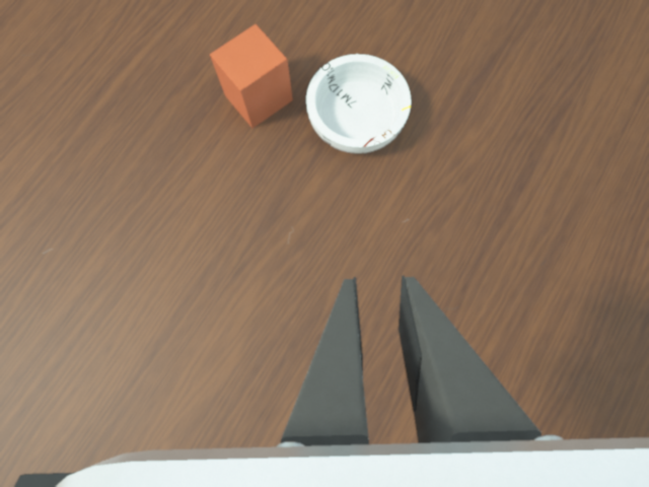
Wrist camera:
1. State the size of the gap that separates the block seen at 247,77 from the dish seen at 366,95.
1.2 centimetres.
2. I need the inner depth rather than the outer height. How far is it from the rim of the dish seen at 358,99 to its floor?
1.6 centimetres.
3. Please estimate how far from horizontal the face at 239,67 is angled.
0°.
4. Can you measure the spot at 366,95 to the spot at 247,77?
8.0 centimetres.
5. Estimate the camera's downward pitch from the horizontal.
75°.
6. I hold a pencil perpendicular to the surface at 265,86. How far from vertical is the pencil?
90°.
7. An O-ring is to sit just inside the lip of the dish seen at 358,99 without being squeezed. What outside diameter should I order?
5.3 centimetres.
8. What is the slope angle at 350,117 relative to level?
0°.
